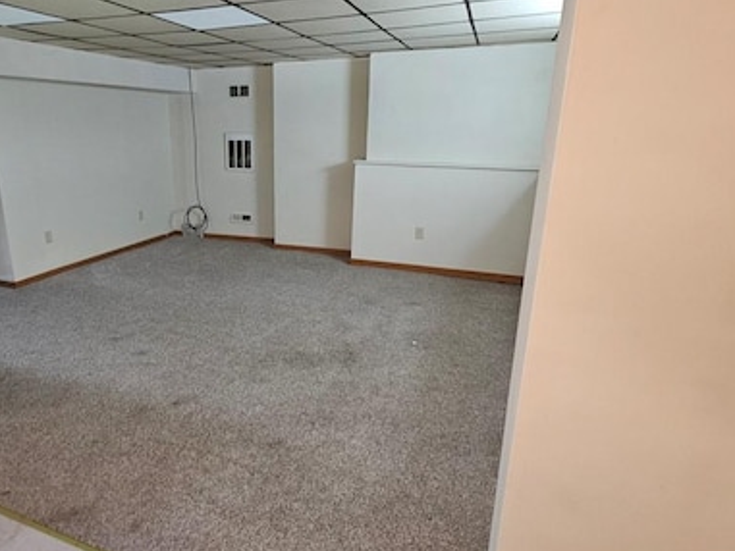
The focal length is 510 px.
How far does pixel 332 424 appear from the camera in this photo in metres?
2.46

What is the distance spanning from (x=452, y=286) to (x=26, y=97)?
4.14 m

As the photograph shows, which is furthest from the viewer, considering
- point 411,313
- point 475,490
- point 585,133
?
point 411,313

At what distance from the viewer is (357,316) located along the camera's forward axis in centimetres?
392

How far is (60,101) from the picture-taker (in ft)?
14.2

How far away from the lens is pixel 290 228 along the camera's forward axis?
585 cm

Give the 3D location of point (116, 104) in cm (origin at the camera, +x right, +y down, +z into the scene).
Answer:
(-267, -182, 501)

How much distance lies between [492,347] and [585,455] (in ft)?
8.44

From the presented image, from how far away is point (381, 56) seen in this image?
15.9 ft

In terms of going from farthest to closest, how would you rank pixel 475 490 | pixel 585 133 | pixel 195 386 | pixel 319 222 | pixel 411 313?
pixel 319 222 > pixel 411 313 > pixel 195 386 > pixel 475 490 > pixel 585 133

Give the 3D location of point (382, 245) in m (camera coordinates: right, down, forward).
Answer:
(0.11, -0.30, 5.29)

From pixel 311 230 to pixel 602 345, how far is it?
16.5 feet

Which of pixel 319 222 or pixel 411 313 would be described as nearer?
pixel 411 313

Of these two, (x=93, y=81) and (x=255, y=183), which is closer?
(x=93, y=81)

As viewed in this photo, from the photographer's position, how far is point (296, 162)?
5.59m

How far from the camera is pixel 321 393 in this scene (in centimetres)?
274

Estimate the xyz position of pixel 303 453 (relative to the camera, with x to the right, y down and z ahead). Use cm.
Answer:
(-29, 78, 221)

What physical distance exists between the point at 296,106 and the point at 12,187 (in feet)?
9.54

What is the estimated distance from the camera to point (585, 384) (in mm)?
930

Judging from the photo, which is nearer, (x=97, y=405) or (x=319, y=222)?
(x=97, y=405)

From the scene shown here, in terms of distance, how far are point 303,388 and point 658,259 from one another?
7.17 feet

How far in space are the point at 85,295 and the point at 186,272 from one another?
103 centimetres

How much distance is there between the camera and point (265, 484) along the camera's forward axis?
6.54 feet
